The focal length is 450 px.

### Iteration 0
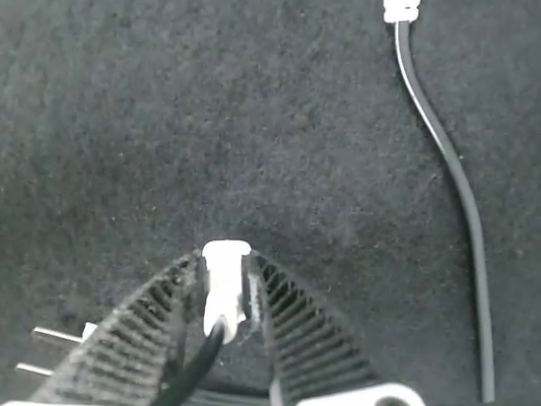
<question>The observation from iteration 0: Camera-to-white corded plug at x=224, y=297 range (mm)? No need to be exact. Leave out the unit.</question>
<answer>116</answer>

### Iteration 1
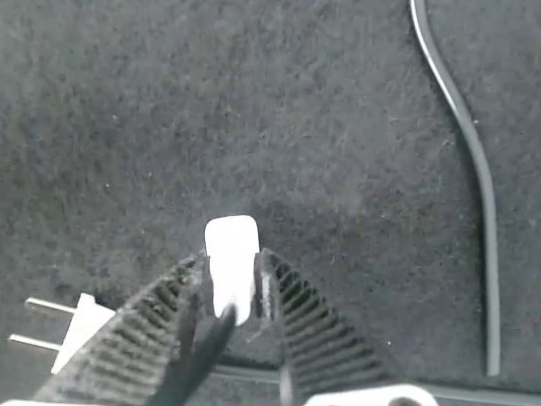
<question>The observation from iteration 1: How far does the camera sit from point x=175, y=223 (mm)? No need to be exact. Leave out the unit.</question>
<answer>139</answer>
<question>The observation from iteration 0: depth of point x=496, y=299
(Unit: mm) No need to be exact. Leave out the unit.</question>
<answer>149</answer>
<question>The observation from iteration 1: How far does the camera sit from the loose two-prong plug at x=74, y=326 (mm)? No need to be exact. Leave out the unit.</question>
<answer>143</answer>
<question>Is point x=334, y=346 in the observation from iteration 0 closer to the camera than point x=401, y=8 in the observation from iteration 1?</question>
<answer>yes</answer>
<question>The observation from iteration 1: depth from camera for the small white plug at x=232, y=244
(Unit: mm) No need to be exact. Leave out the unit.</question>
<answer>126</answer>
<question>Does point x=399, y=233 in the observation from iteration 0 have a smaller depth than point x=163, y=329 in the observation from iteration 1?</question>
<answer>no</answer>
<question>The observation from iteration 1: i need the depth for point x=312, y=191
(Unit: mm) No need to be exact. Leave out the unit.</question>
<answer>137</answer>
